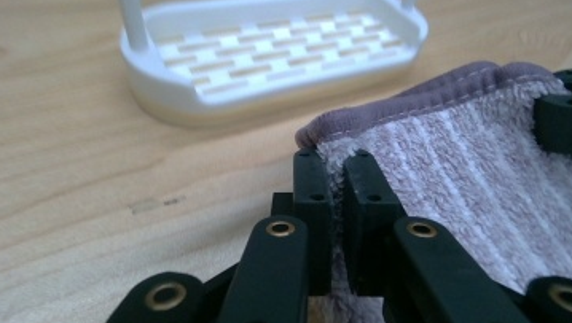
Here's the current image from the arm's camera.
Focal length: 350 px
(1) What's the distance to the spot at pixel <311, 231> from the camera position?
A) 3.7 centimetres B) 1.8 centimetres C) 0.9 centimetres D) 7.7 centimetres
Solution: D)
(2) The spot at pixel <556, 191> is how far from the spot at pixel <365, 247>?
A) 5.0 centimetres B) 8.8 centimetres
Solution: B)
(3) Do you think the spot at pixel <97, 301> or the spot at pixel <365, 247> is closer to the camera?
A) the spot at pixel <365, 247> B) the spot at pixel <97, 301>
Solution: A)
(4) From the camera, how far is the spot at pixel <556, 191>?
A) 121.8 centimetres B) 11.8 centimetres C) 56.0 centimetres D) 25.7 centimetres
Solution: B)
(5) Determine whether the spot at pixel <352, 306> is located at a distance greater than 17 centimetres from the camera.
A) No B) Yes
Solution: A)
